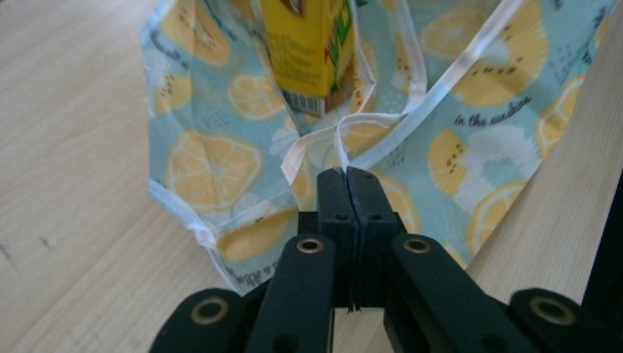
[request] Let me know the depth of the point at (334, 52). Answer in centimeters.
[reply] 21.3
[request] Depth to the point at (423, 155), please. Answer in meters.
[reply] 0.160
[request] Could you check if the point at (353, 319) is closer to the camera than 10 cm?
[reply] nope
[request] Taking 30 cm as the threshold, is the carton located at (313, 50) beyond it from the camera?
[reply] nope
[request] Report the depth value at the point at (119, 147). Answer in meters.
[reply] 0.252
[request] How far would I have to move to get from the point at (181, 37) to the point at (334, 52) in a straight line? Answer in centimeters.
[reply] 9.5
